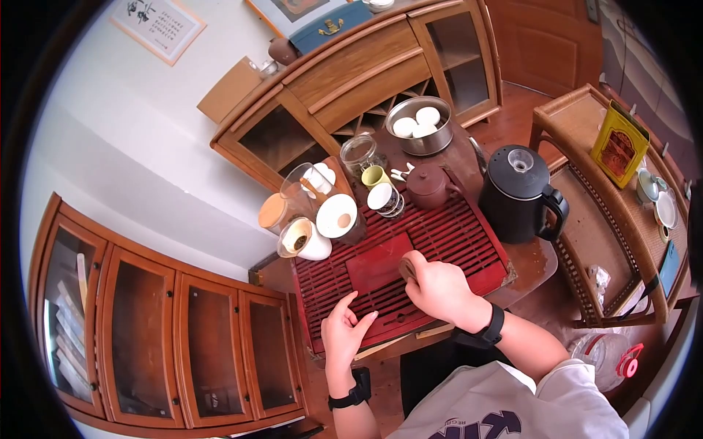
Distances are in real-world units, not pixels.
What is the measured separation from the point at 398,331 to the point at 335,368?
0.128 m

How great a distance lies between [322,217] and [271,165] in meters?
0.873

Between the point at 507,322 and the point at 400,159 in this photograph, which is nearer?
the point at 507,322

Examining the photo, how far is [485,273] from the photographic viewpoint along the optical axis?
1.085 feet

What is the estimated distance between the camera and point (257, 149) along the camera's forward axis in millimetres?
1162

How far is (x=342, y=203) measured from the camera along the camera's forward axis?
1.352 feet

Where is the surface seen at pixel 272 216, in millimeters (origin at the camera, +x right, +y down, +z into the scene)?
(-226, -51, 535)

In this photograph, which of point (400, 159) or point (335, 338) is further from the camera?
point (400, 159)

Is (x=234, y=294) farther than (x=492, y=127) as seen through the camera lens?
No

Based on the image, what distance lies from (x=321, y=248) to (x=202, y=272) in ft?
2.699

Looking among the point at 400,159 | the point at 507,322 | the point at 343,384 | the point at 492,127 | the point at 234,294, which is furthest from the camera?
the point at 492,127

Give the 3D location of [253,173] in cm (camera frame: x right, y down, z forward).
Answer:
(-54.5, -31.9, 100.6)

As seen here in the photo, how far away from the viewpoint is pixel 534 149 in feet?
1.678

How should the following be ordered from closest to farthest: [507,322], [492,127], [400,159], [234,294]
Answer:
[507,322] < [400,159] < [234,294] < [492,127]

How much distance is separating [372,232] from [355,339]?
21.3 cm

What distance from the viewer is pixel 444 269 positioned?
0.989ft

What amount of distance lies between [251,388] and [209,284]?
1.825 ft

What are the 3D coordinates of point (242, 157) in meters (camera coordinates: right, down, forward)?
(-0.565, -0.375, 0.911)

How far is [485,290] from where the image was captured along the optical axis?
1.046 ft

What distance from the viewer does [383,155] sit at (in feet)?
1.839

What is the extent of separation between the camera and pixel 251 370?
877 mm

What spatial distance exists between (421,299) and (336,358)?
6.88 inches

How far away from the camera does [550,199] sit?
233 mm
